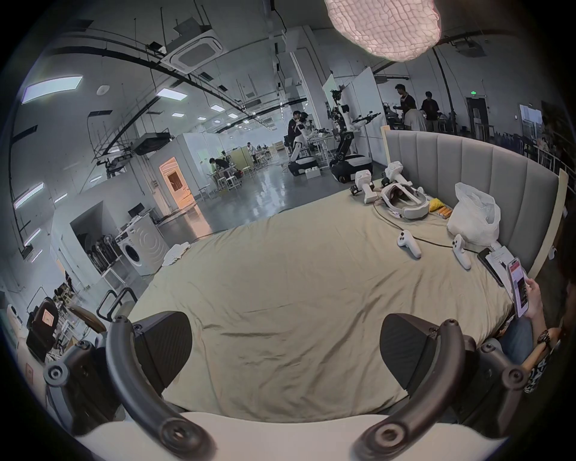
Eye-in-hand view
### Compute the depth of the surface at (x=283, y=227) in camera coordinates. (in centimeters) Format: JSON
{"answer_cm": 100.3}

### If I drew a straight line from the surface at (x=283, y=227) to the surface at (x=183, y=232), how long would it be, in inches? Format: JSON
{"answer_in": 144.2}

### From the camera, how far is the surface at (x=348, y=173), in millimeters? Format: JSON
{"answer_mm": 2486}

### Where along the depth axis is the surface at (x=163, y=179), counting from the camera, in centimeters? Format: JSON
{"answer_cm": 596.5}

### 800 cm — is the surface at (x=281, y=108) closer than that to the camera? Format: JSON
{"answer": true}

